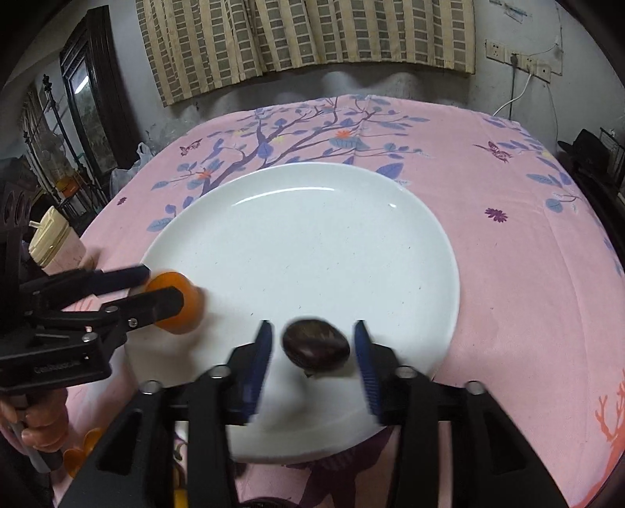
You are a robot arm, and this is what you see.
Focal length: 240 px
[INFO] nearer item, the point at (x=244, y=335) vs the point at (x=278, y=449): point at (x=278, y=449)
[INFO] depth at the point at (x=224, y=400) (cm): 6
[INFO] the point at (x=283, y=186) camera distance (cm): 24
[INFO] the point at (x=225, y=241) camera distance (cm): 22
